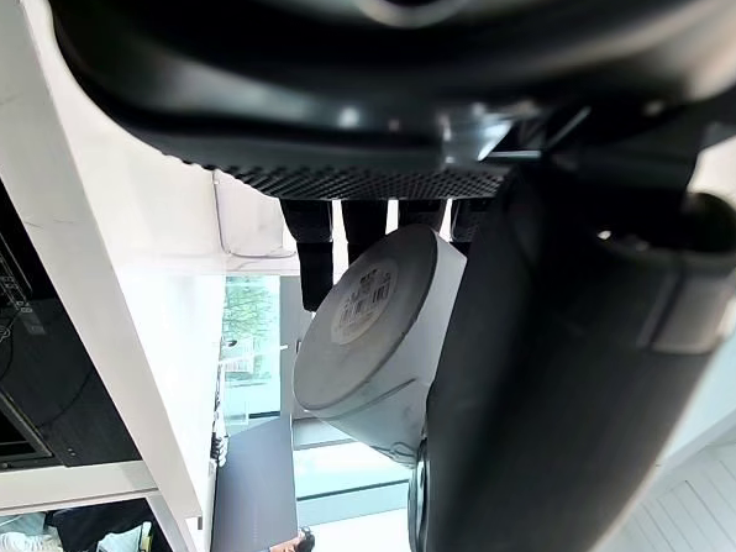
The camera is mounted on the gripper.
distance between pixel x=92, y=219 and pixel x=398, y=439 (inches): 9.1
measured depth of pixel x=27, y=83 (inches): 7.0
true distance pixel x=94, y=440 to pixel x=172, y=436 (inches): 3.7
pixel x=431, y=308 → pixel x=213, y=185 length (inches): 31.2
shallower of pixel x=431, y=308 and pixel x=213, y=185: pixel x=431, y=308
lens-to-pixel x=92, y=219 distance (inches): 8.9
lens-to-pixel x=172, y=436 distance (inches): 15.0
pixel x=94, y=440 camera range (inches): 15.6
